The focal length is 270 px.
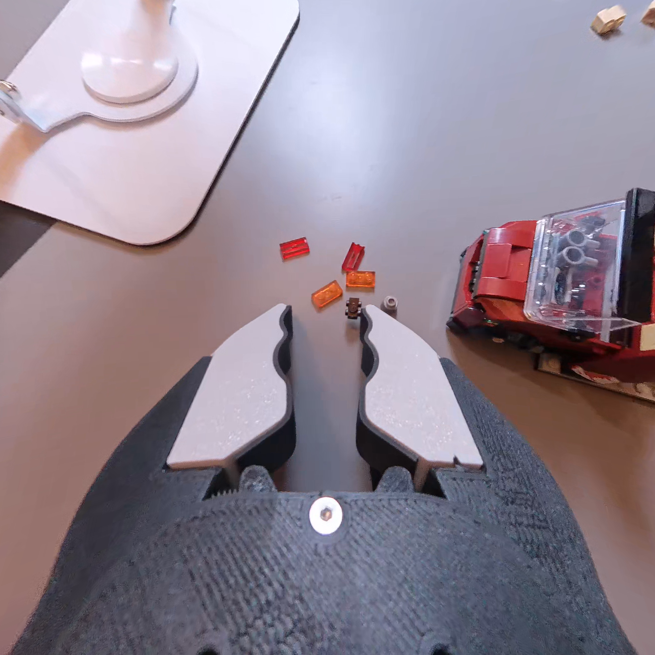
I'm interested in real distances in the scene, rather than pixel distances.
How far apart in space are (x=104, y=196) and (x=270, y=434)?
0.620ft

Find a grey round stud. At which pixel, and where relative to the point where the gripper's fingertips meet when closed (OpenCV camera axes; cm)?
[390, 302], offset (3.5, -0.4, 0.5)

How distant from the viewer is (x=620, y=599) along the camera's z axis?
4.66 inches

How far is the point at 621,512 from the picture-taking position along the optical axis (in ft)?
0.413

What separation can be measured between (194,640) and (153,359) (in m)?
0.136

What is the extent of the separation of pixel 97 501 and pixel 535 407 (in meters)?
0.171

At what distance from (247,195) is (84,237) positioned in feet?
0.329

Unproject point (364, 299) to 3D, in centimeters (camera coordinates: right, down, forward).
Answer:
(2.0, -1.6, 15.3)

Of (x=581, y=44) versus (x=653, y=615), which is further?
(x=581, y=44)

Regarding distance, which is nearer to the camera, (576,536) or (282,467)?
(576,536)

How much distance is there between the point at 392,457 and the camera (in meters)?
0.068

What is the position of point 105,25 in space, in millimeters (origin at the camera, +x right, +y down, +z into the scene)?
(-158, -214, 195)

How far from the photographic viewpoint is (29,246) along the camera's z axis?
164mm

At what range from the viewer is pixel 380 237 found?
0.529 feet

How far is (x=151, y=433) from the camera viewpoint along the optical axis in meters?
0.068

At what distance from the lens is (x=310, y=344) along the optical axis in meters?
0.147

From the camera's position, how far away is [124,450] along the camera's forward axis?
64mm

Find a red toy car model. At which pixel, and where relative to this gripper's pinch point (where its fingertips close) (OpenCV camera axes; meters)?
(531, 283), offset (0.082, -0.008, -0.035)

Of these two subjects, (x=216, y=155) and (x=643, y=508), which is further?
(x=216, y=155)
